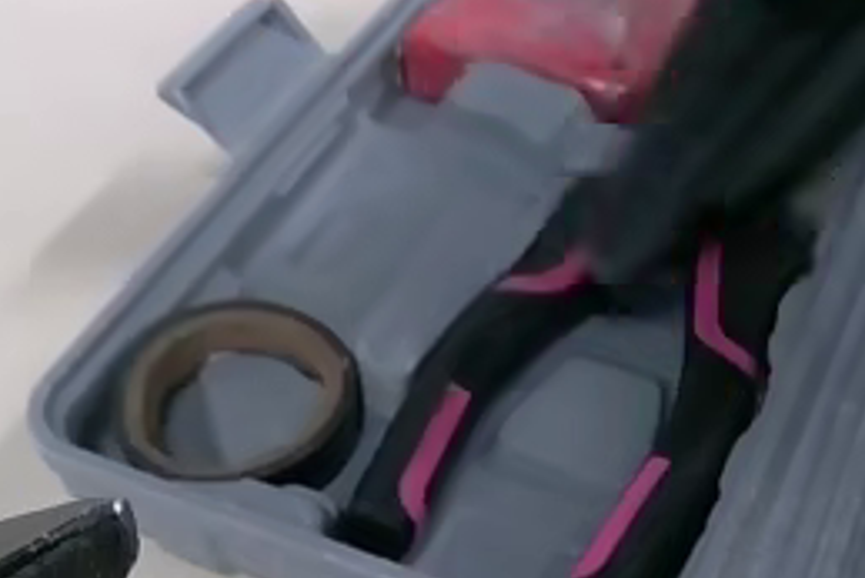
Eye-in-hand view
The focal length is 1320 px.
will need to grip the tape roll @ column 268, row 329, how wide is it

It's about 4.5 cm across.

